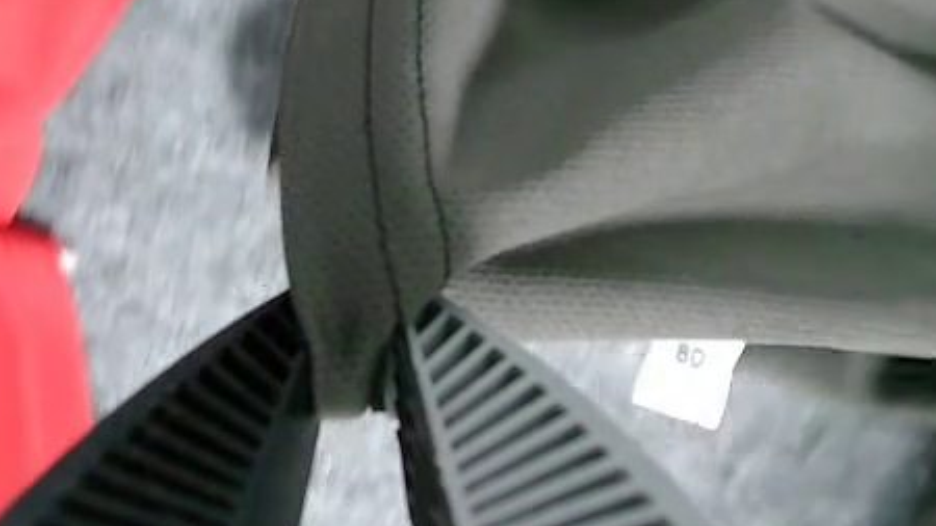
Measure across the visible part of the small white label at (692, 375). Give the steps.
True size ≈ 2.1 cm
Endpoints: (640, 360), (728, 387)
Size in the image = √((728 - 640)² + (387 - 360)²) = 92 px
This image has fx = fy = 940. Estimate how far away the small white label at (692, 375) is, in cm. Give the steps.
Distance from the camera = focal length × true size / size in the image = 940 × 2.1 / 92 = 21.5 cm
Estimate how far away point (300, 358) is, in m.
0.113
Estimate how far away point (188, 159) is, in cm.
19.4
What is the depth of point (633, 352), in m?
0.212
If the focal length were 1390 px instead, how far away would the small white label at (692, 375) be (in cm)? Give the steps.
Distance from the camera = focal length × true size / size in the image = 1390 × 2.1 / 92 = 31.7 cm
